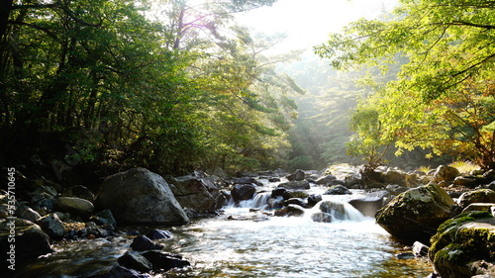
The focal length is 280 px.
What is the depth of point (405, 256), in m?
5.352
